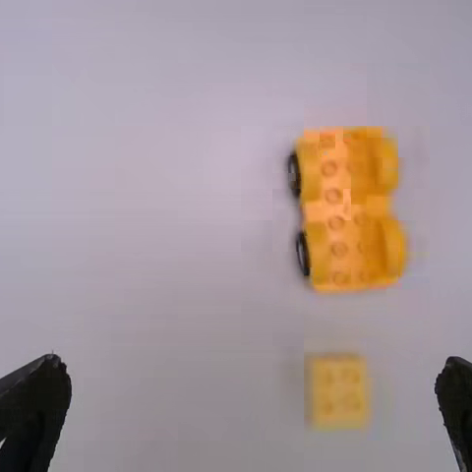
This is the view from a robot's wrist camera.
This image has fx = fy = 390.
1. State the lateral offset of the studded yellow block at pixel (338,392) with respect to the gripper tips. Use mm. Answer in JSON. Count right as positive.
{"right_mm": 52}
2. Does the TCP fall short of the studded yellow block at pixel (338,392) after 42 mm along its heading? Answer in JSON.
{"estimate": true}
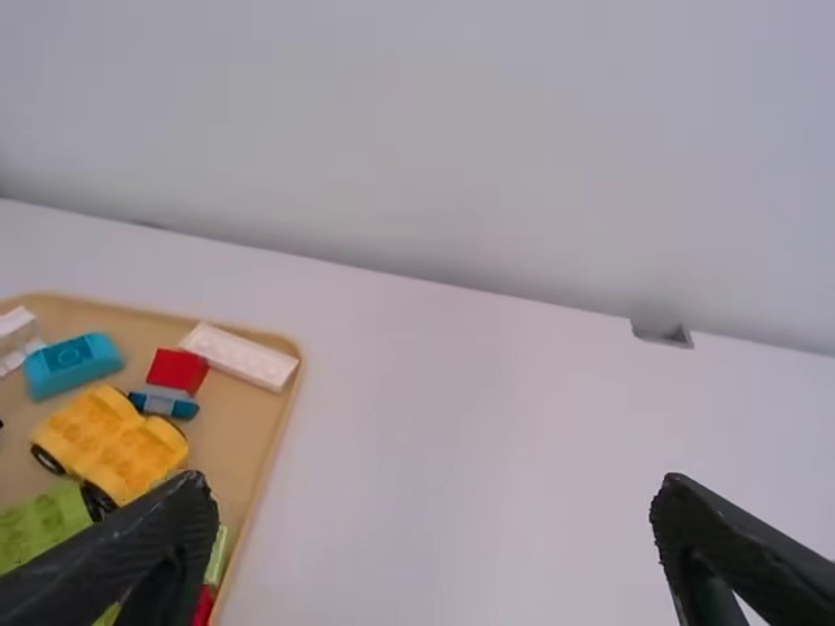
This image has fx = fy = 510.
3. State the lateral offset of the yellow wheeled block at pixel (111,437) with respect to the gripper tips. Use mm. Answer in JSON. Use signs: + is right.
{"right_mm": -217}
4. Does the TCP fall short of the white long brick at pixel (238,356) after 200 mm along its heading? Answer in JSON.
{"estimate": true}
